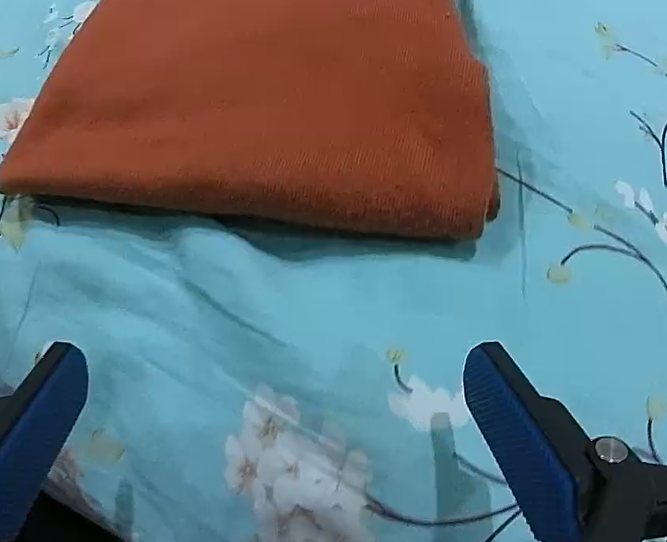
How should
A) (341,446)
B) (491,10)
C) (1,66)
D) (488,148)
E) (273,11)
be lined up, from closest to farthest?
(341,446)
(488,148)
(273,11)
(491,10)
(1,66)

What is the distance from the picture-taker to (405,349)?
0.16 m

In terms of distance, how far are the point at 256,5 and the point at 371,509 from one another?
235mm

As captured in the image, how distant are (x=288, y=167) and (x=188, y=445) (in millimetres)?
110

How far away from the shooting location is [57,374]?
0.10 meters

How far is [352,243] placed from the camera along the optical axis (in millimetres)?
182

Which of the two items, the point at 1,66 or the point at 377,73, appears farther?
the point at 1,66

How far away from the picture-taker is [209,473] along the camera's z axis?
15.7 centimetres

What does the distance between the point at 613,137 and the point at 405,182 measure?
103 millimetres

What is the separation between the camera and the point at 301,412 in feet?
0.50

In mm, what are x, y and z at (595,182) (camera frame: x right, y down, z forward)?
(106, -32, 173)

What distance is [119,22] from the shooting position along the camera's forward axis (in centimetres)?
23.7

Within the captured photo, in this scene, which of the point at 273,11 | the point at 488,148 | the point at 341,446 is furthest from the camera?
the point at 273,11

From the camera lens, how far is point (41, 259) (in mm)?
203

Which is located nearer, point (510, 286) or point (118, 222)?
point (510, 286)

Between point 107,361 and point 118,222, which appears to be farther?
point 118,222

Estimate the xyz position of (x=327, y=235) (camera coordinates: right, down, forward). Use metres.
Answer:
(-0.002, -0.014, 0.186)

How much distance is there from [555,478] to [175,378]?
0.463ft

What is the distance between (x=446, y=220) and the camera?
0.16 m

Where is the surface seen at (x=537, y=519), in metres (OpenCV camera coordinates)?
(0.041, 0.049, 0.080)

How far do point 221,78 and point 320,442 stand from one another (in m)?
0.16

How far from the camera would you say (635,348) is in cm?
13.9

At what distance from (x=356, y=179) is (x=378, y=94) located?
0.141ft
